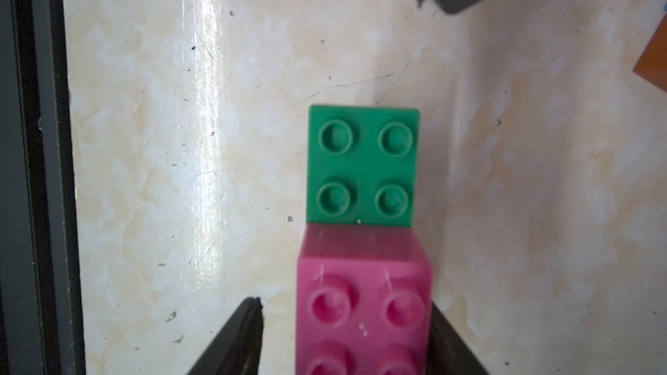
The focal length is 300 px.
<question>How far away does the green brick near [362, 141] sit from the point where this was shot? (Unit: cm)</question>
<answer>Close to 8.2 cm.</answer>
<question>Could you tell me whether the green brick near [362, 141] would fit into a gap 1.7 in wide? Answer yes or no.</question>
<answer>Yes.</answer>
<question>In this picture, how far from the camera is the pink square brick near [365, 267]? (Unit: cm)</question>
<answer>I'd say 6.9 cm.</answer>
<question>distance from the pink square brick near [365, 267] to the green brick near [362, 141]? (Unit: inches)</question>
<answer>They're about 1.2 in apart.</answer>
